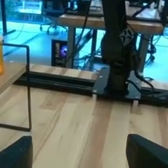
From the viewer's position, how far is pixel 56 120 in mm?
541

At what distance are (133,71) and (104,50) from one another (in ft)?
0.563

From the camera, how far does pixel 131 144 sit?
0.334ft

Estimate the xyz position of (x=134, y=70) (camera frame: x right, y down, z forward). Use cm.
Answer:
(13.4, -3.6, 68.1)

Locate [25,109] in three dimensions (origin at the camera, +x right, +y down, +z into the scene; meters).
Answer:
(-0.143, 0.063, 0.575)

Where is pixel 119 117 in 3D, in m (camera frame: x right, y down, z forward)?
(0.082, 0.081, 0.580)

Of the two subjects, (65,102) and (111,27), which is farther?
(65,102)

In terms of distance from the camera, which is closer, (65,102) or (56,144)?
(56,144)

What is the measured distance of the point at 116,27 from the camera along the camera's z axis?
56.7 centimetres

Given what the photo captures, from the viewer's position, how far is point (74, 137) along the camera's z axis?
1.607ft

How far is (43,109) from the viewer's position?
58.2cm

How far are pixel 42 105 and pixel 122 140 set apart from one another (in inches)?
8.79

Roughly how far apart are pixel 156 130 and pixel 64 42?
7.219 feet

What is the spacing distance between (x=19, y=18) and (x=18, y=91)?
3.860 m

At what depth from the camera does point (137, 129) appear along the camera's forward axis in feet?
1.768

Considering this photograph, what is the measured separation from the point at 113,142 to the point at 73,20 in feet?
5.100

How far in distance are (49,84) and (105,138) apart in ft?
0.859

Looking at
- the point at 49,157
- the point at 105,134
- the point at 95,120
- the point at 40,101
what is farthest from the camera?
the point at 40,101

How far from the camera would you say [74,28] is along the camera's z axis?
196.3cm

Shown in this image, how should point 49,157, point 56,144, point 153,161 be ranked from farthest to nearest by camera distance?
point 56,144 > point 49,157 > point 153,161

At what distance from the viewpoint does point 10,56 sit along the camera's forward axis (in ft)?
10.659

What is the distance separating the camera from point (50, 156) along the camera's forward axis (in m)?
0.429
